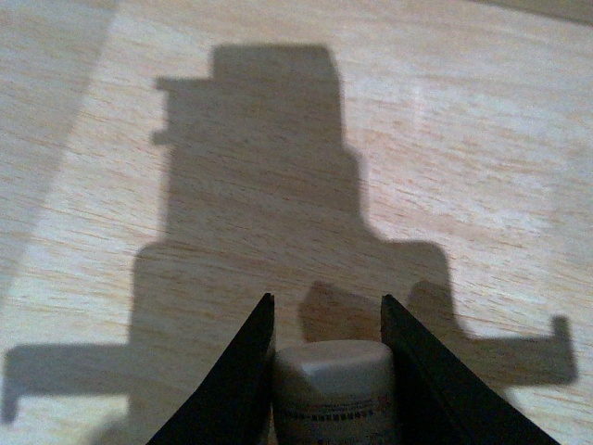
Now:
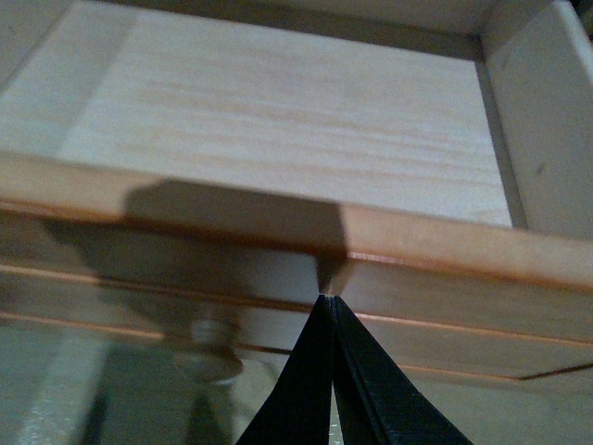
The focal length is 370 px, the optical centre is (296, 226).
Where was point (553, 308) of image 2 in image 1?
out of view
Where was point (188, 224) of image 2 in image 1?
moved
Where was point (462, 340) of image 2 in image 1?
out of view
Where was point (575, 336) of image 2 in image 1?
out of view
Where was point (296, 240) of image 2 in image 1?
moved
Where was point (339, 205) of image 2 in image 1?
moved
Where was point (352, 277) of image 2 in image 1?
moved
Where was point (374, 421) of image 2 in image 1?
on the gripper
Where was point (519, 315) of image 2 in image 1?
out of view
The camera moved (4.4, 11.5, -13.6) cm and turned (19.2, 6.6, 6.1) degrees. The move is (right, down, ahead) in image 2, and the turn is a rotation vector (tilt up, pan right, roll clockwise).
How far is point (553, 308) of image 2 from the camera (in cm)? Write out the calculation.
Same point in image 1: out of view, so can't triangulate
Depth ≈ 8.5 cm
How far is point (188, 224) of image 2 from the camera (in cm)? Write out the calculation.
Same point in image 1: it moved, so can't triangulate
Depth ≈ 7.3 cm
